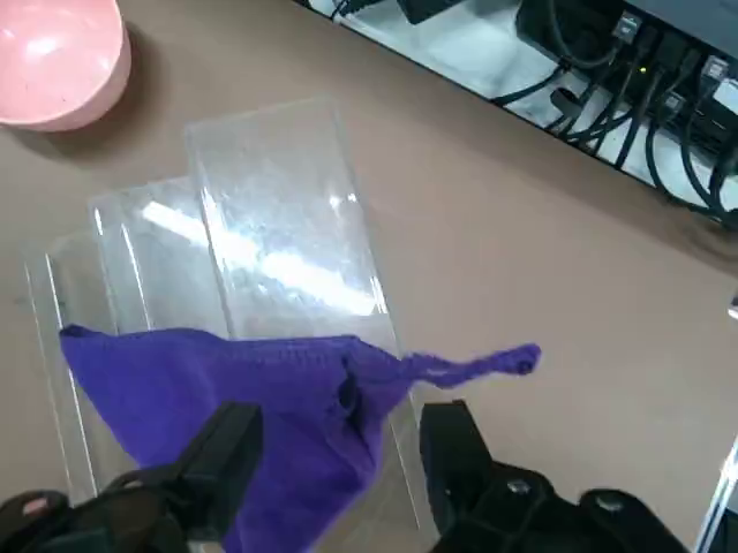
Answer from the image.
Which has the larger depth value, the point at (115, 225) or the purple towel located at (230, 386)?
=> point at (115, 225)
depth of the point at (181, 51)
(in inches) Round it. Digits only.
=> 15
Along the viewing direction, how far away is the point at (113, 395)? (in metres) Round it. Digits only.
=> 0.25
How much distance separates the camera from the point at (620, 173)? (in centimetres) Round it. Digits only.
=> 39
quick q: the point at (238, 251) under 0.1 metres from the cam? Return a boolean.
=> False
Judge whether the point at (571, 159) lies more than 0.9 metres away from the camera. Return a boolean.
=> False
